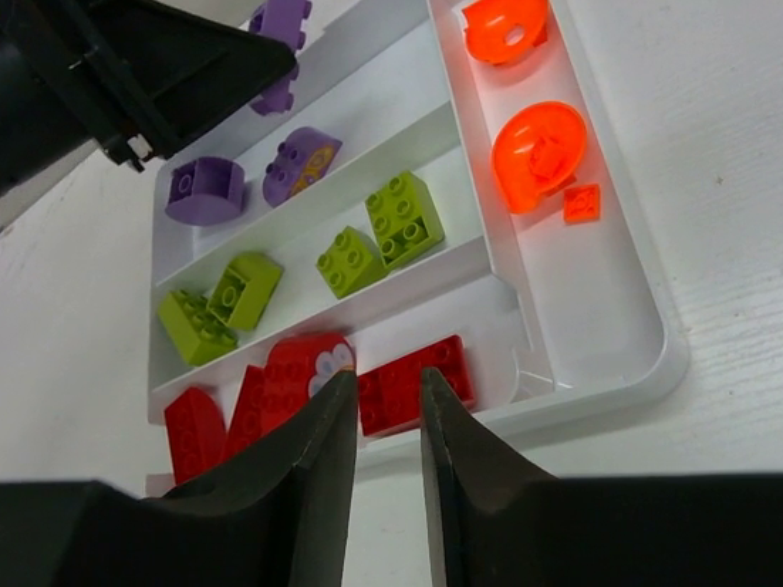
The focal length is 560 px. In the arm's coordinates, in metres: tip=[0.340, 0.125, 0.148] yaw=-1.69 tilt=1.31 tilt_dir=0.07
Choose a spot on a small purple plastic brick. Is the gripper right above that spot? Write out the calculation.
Small purple plastic brick: pixel (280, 19)
Spot straight below the gripper: (565, 437)
Error right in the image: about -0.084 m
Error up in the image: about 0.204 m
Image right, in the arm's axes = (cos(yaw), sin(yaw)) = (cos(-1.69), sin(-1.69)) = (-0.119, -0.993)
Image up, in the arm's axes = (-sin(yaw), cos(yaw)) = (0.993, -0.119)
Move = error right * image right + error up * image up = -0.084 * (-0.119, -0.993) + 0.204 * (0.993, -0.119) = (0.213, 0.059) m
Target = tip + move = (0.340, 0.125) + (0.213, 0.059) = (0.553, 0.184) m
Length of the move = sqrt(0.213^2 + 0.059^2) = 0.221 m
Lined up (within 0.02 m)? 0.221 >= 0.02, so no
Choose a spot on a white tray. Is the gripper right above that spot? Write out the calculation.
White tray: pixel (562, 311)
Spot straight below the gripper: (565, 437)
Error right in the image: about 0.006 m
Error up in the image: about 0.055 m
Image right, in the arm's axes = (cos(yaw), sin(yaw)) = (cos(-1.69), sin(-1.69)) = (-0.119, -0.993)
Image up, in the arm's axes = (-sin(yaw), cos(yaw)) = (0.993, -0.119)
Move = error right * image right + error up * image up = 0.006 * (-0.119, -0.993) + 0.055 * (0.993, -0.119) = (0.054, -0.013) m
Target = tip + move = (0.340, 0.125) + (0.054, -0.013) = (0.394, 0.112) m
Length of the move = sqrt(0.054^2 + (-0.013)^2) = 0.056 m
Lined up (within 0.02 m)? 0.056 >= 0.02, so no
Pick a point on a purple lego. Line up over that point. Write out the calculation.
Purple lego: pixel (208, 186)
Spot straight below the gripper: (565, 437)
Error right in the image: about -0.216 m
Error up in the image: about 0.186 m
Image right, in the arm's axes = (cos(yaw), sin(yaw)) = (cos(-1.69), sin(-1.69)) = (-0.119, -0.993)
Image up, in the arm's axes = (-sin(yaw), cos(yaw)) = (0.993, -0.119)
Move = error right * image right + error up * image up = -0.216 * (-0.119, -0.993) + 0.186 * (0.993, -0.119) = (0.210, 0.192) m
Target = tip + move = (0.340, 0.125) + (0.210, 0.192) = (0.550, 0.317) m
Length of the move = sqrt(0.210^2 + 0.192^2) = 0.285 m
Lined up before moving (within 0.02 m)? 0.285 >= 0.02, so no
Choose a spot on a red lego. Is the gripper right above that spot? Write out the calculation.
Red lego: pixel (195, 424)
Spot straight below the gripper: (565, 437)
Error right in the image: about -0.231 m
Error up in the image: about 0.027 m
Image right, in the arm's axes = (cos(yaw), sin(yaw)) = (cos(-1.69), sin(-1.69)) = (-0.119, -0.993)
Image up, in the arm's axes = (-sin(yaw), cos(yaw)) = (0.993, -0.119)
Move = error right * image right + error up * image up = -0.231 * (-0.119, -0.993) + 0.027 * (0.993, -0.119) = (0.054, 0.226) m
Target = tip + move = (0.340, 0.125) + (0.054, 0.226) = (0.394, 0.351) m
Length of the move = sqrt(0.054^2 + 0.226^2) = 0.232 m
Lined up (within 0.02 m)? 0.232 >= 0.02, so no
